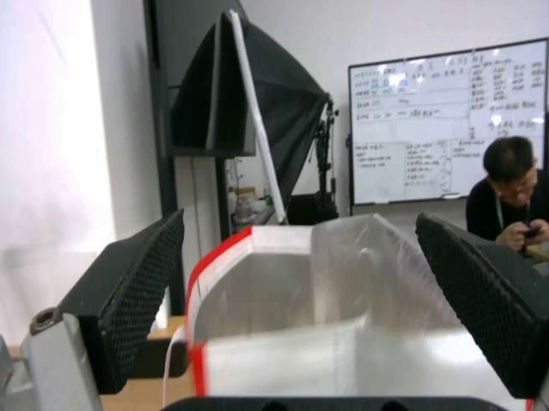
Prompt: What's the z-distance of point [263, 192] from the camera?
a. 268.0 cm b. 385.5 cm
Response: a

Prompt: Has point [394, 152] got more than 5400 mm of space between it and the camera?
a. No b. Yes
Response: a

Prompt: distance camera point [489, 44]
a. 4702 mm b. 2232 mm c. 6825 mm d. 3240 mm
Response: b

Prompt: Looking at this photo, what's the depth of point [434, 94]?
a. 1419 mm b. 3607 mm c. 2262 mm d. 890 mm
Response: c

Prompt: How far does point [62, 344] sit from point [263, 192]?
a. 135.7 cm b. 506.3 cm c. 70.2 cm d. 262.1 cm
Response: d

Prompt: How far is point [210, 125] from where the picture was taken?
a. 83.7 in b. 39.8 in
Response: b

